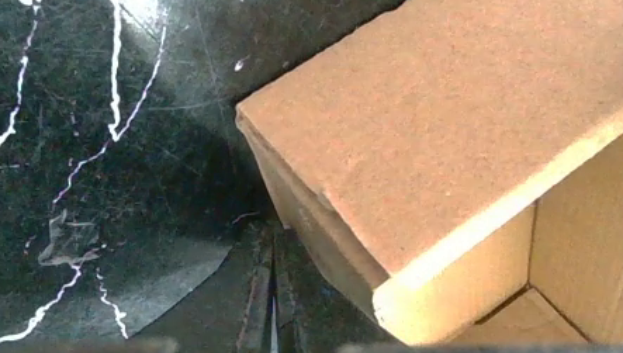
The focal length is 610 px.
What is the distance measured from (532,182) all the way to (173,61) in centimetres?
6.3

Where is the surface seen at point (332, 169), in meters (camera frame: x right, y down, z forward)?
(0.003, -0.001, 0.104)

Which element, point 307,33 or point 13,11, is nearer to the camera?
point 13,11

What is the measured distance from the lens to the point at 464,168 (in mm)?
98

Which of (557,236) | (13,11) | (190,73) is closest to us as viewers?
(13,11)

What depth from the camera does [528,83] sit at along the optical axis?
4.19 inches

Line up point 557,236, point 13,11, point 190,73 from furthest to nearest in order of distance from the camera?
point 557,236 → point 190,73 → point 13,11

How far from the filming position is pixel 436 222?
0.09 metres

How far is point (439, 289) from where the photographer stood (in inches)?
8.78

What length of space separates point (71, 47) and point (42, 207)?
0.107 feet

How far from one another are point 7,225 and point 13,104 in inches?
1.00

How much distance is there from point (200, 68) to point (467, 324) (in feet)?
0.63

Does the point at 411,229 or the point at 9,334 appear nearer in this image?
the point at 411,229

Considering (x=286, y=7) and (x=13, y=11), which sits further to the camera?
(x=286, y=7)

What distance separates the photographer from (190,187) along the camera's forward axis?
0.419 ft

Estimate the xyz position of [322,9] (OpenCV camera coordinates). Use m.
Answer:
(0.002, -0.033, 0.118)

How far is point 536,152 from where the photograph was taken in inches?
3.81

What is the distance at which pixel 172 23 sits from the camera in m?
0.10

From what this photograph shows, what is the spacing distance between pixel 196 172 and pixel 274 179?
0.02m

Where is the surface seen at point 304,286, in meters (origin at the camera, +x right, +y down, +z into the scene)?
(-0.001, 0.018, 0.103)

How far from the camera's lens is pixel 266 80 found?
12.2 centimetres

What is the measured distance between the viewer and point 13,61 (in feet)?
0.30

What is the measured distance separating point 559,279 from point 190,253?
0.522ft
